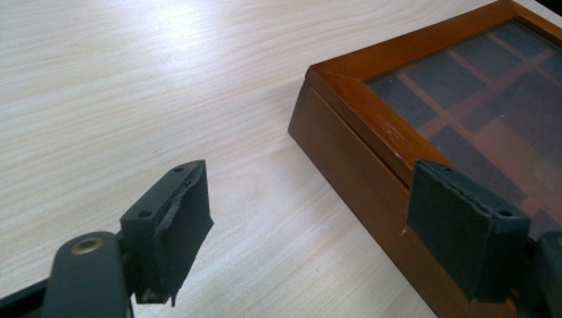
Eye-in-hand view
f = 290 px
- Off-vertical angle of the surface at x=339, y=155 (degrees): 4
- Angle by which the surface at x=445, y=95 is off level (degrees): 2
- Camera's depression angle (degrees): 56
